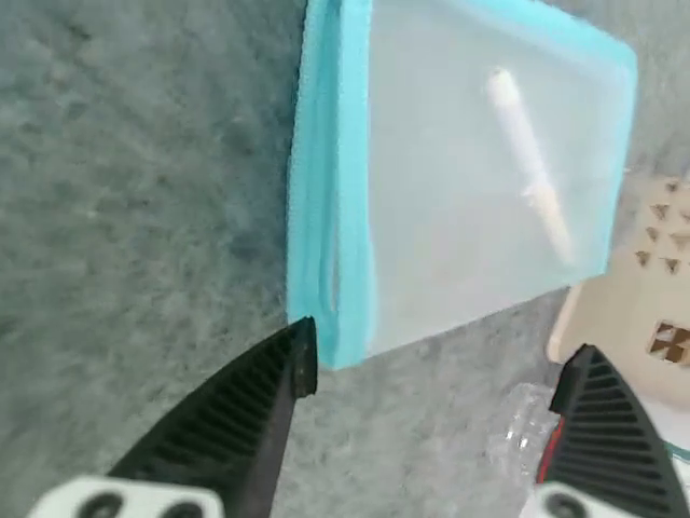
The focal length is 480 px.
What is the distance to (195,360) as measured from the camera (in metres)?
0.139

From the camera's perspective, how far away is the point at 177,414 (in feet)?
0.302

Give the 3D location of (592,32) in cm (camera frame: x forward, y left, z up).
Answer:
(23.5, -11.4, 10.9)

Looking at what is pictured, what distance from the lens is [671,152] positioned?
358 mm

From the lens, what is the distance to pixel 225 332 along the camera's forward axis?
0.143 m

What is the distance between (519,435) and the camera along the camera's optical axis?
286 millimetres

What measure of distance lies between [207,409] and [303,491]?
0.356ft

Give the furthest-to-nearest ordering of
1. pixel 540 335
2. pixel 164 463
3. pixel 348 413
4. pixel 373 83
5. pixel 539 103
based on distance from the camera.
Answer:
1. pixel 540 335
2. pixel 539 103
3. pixel 348 413
4. pixel 373 83
5. pixel 164 463

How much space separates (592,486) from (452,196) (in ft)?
0.438

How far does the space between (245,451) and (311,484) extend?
0.367 feet

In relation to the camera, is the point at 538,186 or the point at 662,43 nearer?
the point at 538,186

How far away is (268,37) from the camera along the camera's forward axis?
128 mm

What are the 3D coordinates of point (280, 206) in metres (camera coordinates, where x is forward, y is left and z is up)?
(0.144, 0.022, 0.016)

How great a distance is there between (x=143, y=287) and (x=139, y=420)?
38mm

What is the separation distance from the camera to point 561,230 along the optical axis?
265 millimetres

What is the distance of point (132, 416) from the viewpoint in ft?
0.427

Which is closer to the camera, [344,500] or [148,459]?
[148,459]

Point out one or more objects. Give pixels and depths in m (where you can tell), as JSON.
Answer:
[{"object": "pouch", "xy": [474, 183], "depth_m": 0.205}, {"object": "white pen", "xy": [530, 175], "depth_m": 0.232}, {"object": "clear plastic bottle", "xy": [528, 433]}]
